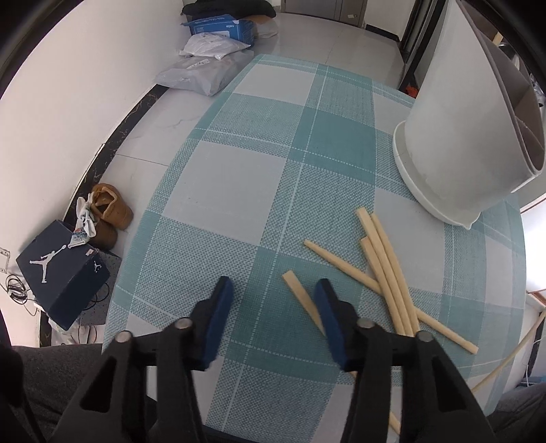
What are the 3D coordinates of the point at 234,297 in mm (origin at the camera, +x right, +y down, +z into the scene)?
(-23, 40, 124)

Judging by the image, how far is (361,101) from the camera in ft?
0.61

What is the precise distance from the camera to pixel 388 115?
18.0 centimetres

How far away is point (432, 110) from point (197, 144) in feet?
0.60

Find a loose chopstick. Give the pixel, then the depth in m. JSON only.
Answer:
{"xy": [300, 296], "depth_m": 0.124}

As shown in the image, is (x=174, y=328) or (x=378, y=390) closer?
(x=378, y=390)

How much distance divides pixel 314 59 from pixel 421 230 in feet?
4.10

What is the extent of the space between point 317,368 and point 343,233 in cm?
9.1

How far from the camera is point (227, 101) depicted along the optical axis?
0.580 ft

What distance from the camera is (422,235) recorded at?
5.39 inches

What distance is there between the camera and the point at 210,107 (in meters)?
0.17

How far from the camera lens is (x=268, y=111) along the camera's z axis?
0.565 ft

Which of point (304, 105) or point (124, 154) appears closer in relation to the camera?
point (304, 105)

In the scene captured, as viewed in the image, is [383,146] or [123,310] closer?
[123,310]

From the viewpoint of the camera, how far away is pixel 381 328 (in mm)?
71

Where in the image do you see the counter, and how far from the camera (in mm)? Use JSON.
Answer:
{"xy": [239, 191], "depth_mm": 146}

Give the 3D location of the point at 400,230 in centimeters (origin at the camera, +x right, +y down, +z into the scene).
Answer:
(9.6, -0.2, 13.8)

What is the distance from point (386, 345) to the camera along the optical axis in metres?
0.06

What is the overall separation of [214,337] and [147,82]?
3.683ft
